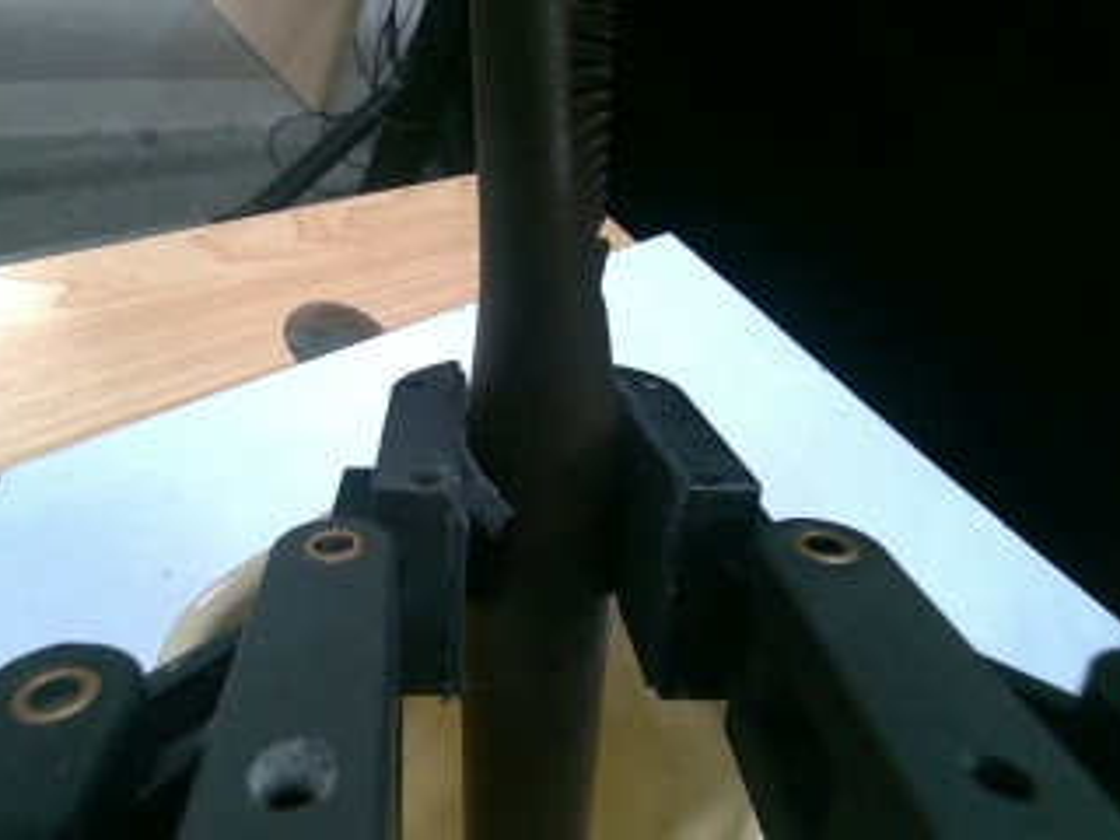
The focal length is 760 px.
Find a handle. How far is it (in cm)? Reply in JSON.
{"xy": [544, 435], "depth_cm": 8.8}
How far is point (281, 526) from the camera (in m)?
0.245
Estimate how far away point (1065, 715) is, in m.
0.063
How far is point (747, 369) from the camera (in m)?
0.412
